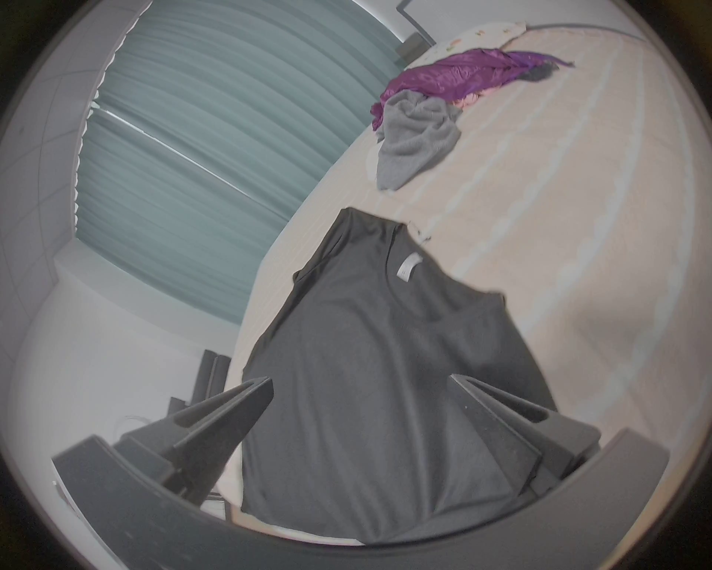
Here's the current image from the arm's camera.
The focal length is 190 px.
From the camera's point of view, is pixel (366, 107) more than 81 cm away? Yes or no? Yes
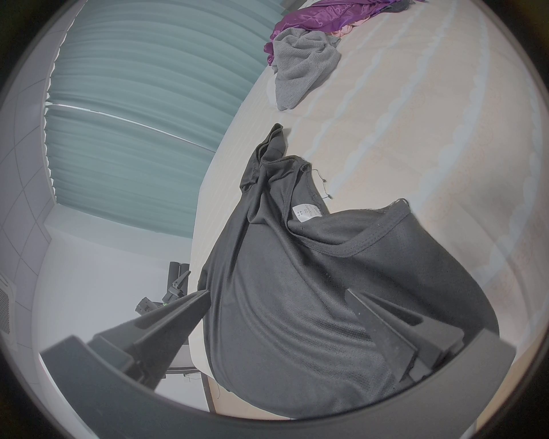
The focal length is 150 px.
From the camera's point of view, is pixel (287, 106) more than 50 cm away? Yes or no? No
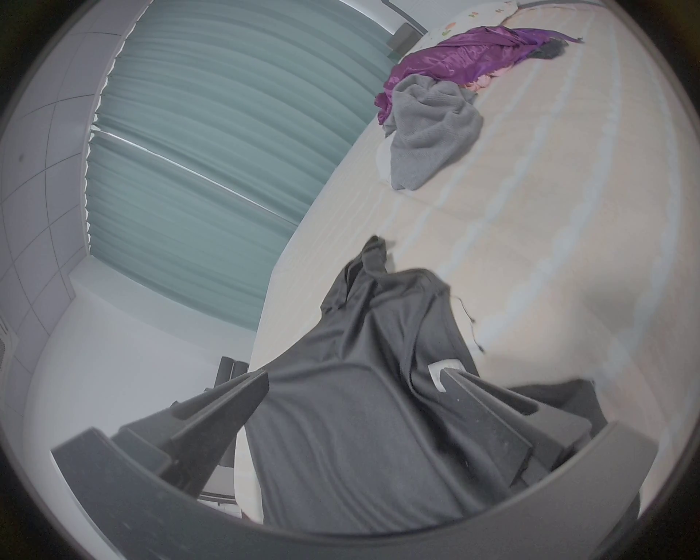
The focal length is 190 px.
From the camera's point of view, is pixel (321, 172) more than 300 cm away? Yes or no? No
